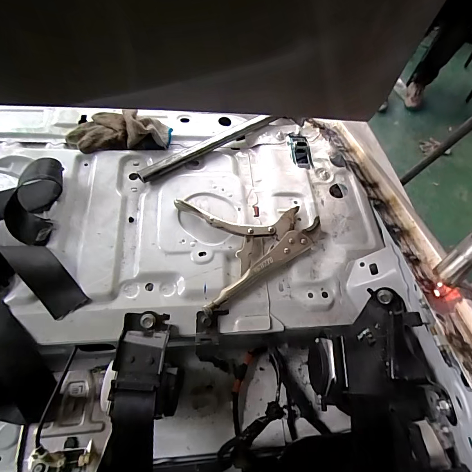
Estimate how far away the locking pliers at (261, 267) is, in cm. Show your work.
Opposite edges: (204, 311), (318, 216)
Actual span across the line of sight ≈ 21.8 cm
Span in the image = √((318 - 204)² + (311 - 216)²) = 148 px
Focal length ≈ 320 px
Distance = focal length · actual span / span in the image = 320 · 21.8 / 148 = 47.1 cm
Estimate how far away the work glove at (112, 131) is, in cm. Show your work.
Opposite edges: (65, 135), (172, 129)
Actual span across the line of sight ≈ 17.5 cm
Span in the image = √((172 - 65)² + (135 - 129)²) = 107 px
Distance = focal length · actual span / span in the image = 320 · 17.5 / 107 = 52.3 cm
